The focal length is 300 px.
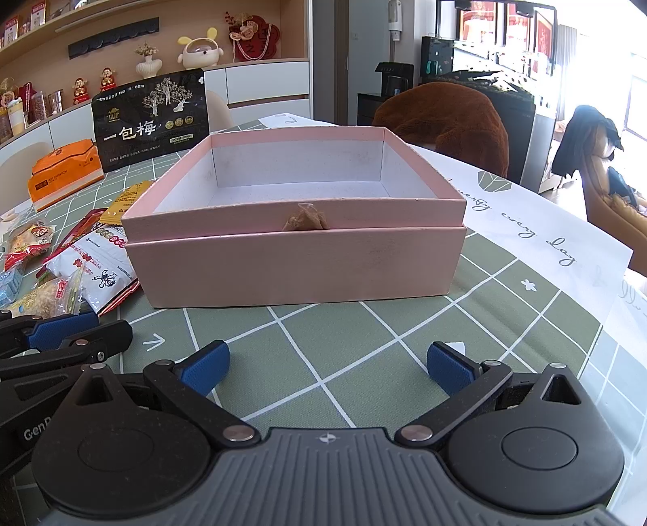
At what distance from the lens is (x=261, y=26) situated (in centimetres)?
121.7

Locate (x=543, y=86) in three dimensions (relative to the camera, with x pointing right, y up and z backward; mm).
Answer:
(1358, 1166, -1247)

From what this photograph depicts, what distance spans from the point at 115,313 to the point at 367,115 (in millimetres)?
2372

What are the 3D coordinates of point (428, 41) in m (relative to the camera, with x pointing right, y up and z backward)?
(0.764, 1.742, -1.688)

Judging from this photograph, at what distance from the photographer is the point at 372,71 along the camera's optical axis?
237.6cm

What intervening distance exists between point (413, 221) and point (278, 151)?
21.0 cm

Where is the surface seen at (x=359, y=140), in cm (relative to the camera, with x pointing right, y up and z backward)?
(3.7, 15.0, -31.8)

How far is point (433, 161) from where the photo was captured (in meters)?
0.394

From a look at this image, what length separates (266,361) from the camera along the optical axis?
0.154 meters

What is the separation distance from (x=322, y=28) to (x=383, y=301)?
358.9 cm

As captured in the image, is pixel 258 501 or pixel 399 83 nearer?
pixel 258 501

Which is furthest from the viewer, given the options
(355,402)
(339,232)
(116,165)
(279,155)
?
(116,165)

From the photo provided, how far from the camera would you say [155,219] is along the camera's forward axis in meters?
0.142

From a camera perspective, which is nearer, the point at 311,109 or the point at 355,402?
the point at 355,402

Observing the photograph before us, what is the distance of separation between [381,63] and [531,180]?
1.500 meters

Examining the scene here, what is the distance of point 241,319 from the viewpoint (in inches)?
6.95

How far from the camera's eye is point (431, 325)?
0.172 m

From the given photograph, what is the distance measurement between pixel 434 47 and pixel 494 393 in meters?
2.499

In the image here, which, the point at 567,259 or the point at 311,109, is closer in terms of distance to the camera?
the point at 567,259

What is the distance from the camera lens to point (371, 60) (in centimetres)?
231.1

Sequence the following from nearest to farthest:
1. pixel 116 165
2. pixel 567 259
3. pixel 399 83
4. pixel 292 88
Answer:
pixel 567 259, pixel 116 165, pixel 292 88, pixel 399 83

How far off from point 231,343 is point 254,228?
66mm

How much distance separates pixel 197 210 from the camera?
141 mm
